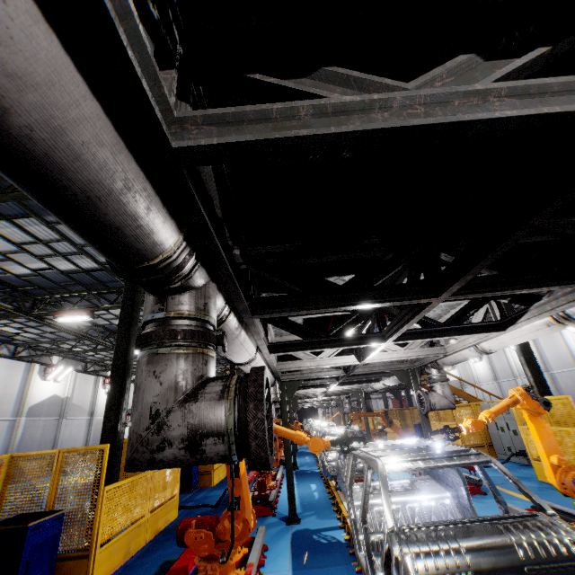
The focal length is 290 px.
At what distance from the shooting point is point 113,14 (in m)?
0.74

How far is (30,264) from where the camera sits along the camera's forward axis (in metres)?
12.0

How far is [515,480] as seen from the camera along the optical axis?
3.14 metres

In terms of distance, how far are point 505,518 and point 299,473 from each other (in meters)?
12.3

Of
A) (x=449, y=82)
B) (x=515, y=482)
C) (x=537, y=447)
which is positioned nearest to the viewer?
(x=449, y=82)

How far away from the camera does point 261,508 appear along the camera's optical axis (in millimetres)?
7863

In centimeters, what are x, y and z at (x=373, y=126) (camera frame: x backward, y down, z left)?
(-109, -61, -32)

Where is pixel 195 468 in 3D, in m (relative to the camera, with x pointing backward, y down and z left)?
(-12.20, 7.68, 3.91)

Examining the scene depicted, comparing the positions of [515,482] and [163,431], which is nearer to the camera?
[163,431]

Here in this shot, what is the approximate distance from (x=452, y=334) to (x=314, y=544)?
5.15 metres

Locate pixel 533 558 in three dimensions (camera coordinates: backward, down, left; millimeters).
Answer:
(-2479, 2335, -2118)

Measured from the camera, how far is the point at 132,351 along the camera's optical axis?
28.8 ft

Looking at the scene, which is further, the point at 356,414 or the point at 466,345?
the point at 356,414

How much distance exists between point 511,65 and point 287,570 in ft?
23.1

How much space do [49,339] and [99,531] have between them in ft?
68.1

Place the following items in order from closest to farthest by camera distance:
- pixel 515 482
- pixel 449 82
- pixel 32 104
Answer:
1. pixel 32 104
2. pixel 449 82
3. pixel 515 482

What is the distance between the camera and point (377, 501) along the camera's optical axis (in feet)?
15.7

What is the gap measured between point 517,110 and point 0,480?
910 cm

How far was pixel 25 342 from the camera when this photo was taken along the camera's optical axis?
70.1ft

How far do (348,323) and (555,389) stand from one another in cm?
3539

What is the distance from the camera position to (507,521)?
2785mm

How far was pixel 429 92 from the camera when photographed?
3.79 feet

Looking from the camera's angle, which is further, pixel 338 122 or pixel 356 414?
pixel 356 414
